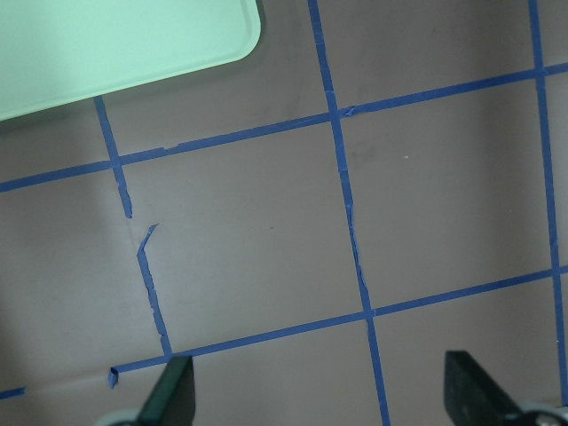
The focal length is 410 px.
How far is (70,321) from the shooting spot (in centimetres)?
47.6

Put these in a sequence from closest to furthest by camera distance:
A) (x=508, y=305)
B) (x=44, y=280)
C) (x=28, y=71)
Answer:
(x=28, y=71)
(x=44, y=280)
(x=508, y=305)

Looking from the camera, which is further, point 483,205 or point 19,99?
point 483,205

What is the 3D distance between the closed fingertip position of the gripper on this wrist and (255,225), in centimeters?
31.7

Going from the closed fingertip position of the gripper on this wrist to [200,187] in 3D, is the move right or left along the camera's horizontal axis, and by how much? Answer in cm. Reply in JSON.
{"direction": "left", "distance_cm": 10.7}

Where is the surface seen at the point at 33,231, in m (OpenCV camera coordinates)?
(-0.279, 0.018, 0.454)

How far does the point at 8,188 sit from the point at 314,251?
0.34m

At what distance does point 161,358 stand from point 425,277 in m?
0.33

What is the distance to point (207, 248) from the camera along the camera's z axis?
18.55 inches

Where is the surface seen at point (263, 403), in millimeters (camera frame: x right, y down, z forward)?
(-28, 235, 512)

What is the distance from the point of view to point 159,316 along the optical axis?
48.2 cm

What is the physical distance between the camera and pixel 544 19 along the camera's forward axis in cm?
45.0

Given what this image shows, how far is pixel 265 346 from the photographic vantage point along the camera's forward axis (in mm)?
498

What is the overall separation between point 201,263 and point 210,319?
69 mm

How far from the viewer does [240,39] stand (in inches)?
16.98

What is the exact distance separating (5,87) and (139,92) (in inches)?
5.29

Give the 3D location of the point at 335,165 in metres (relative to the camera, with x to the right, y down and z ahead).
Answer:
(0.057, -0.055, 0.464)

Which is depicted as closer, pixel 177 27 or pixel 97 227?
pixel 177 27

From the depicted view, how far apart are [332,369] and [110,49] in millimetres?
442

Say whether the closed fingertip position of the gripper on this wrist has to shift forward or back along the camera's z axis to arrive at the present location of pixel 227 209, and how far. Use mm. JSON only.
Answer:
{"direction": "forward", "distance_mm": 304}

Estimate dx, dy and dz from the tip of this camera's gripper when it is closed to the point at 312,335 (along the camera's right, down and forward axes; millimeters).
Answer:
(21, 88, 339)

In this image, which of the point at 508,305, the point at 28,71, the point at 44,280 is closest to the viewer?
the point at 28,71

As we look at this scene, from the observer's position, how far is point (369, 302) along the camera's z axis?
19.56 inches

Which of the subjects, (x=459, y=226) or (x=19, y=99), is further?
(x=459, y=226)

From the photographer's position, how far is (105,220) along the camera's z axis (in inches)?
18.01

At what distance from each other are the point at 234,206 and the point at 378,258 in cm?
18.0

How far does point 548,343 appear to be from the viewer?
0.52 metres
